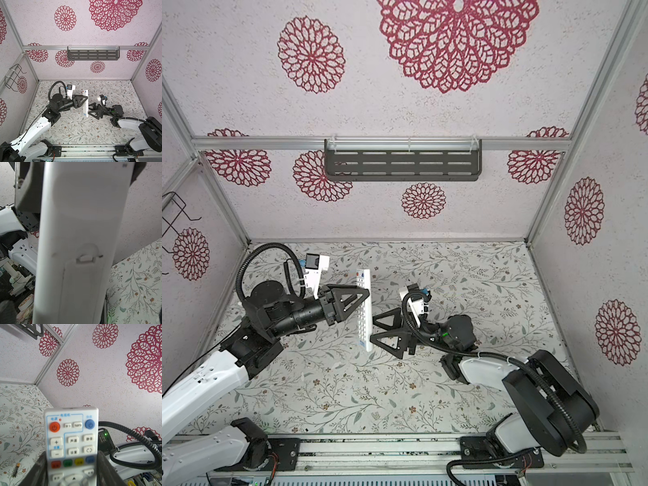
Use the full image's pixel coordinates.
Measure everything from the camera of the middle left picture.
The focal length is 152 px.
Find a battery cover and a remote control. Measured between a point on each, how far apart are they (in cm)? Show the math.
Battery cover: pixel (79, 298), depth: about 9.0 cm
Remote control: pixel (79, 209), depth: about 7.6 cm
Offset in the image plane: about 4.8 cm
Depth offset = 9.0 - 7.6 = 1.4 cm
Straight-line distance = sqrt(offset in the image plane^2 + depth offset^2) = sqrt(4.8^2 + 1.4^2) = 5.0 cm
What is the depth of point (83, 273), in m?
0.086
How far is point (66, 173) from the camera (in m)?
0.069
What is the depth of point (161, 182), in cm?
64.0
